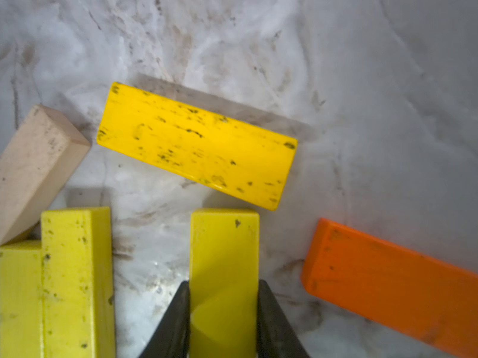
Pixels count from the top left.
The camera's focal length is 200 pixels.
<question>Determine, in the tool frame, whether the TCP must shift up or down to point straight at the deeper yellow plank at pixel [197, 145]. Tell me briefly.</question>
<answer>It's up.</answer>
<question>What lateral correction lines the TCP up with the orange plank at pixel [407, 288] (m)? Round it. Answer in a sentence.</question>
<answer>The side offset from the fingertips to the orange plank at pixel [407, 288] works out to 0.07m to the right.</answer>
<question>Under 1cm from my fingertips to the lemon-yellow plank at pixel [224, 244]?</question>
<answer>no</answer>
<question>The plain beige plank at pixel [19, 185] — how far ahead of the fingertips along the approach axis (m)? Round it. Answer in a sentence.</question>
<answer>The approach depth from the fingertips to the plain beige plank at pixel [19, 185] is about 0.03m.</answer>
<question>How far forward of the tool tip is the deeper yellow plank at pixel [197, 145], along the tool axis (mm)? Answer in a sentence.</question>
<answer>The axial distance from the jaws to the deeper yellow plank at pixel [197, 145] is 23mm.</answer>
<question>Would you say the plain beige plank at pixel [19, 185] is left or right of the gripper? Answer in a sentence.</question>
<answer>The lateral correction needed for the plain beige plank at pixel [19, 185] is to the left.</answer>
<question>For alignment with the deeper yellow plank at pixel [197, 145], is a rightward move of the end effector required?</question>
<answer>no</answer>
